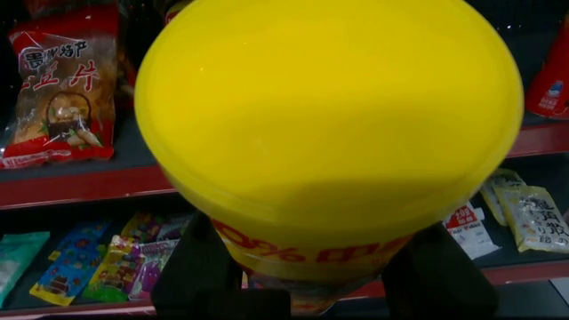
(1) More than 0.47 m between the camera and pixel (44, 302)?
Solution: Yes.
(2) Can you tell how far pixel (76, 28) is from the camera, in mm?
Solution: 458 mm.
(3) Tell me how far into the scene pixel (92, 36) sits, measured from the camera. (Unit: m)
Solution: 0.455 m.
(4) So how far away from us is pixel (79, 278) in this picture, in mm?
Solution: 749 mm.
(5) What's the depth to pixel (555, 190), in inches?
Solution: 30.2 in.
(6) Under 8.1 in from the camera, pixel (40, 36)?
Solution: No.
